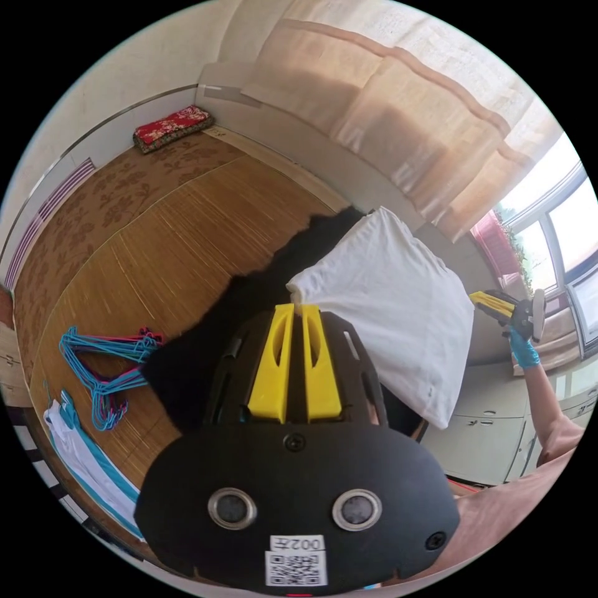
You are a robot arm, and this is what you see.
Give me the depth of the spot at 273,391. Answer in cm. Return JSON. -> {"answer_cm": 6.7}
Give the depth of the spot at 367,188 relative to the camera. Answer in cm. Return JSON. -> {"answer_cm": 71.4}
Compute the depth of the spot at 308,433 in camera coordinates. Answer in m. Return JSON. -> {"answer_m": 0.048}
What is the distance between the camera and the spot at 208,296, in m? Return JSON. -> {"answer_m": 0.535}
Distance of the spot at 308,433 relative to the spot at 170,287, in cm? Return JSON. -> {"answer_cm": 64.4}
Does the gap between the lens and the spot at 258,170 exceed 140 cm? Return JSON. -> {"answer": false}
